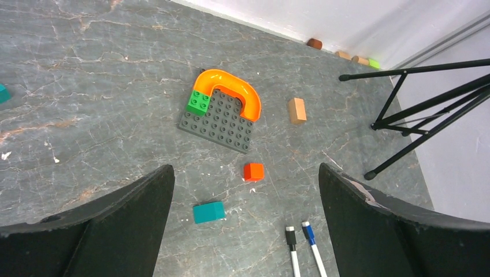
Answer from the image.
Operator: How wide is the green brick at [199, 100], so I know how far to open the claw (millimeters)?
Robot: 32
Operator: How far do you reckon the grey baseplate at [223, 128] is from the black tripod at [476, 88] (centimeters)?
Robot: 49.1
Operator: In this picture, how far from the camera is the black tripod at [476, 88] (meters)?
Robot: 0.476
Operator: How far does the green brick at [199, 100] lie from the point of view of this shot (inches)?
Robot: 15.9
